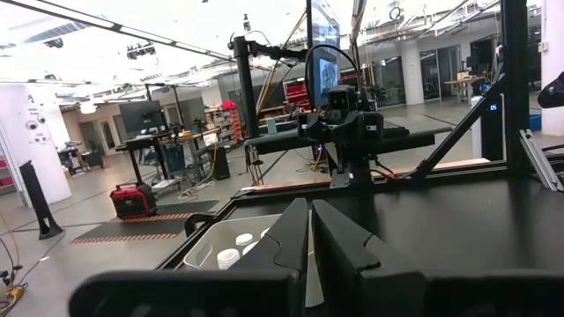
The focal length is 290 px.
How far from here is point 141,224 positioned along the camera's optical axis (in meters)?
2.710

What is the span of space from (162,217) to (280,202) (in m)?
2.459

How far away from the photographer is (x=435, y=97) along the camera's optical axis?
4180mm

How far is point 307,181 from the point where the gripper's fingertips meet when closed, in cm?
57.2

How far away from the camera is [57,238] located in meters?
2.797

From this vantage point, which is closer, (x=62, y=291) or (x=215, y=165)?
(x=62, y=291)

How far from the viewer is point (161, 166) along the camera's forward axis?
3.674m

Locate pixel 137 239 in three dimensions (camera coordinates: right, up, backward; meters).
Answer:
(-1.261, -0.668, -2.425)

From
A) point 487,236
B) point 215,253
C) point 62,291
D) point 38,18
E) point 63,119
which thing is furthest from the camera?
point 63,119

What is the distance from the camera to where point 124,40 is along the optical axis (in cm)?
417.6

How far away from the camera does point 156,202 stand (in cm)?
314.0

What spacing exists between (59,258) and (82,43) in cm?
318.2

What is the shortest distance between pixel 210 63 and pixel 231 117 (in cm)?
101.4

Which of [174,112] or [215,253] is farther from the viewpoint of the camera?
[174,112]

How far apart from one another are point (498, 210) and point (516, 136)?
0.195 m

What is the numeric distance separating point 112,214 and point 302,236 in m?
3.618

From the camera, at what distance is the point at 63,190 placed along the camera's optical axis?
12.691 ft

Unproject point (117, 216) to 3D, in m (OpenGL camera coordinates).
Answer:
(-1.784, -0.590, -3.030)

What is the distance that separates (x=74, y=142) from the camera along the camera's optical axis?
4.311 meters

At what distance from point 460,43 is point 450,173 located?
4.430m

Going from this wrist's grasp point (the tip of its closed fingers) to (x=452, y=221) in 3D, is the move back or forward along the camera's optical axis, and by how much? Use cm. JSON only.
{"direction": "forward", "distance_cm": 30.9}

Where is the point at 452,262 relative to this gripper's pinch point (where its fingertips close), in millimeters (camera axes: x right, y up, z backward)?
(194, -105, -234)

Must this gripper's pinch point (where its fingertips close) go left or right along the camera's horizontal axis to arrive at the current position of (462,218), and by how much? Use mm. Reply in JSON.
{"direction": "right", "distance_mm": 254}

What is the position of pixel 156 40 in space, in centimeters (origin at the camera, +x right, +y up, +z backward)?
(-180.6, 170.9, -399.6)

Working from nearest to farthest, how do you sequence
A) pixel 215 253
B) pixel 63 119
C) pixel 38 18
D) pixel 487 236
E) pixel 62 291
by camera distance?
pixel 487 236 → pixel 215 253 → pixel 62 291 → pixel 38 18 → pixel 63 119

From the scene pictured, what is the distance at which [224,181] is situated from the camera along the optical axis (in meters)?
3.325

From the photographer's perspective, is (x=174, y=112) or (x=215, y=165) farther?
(x=174, y=112)
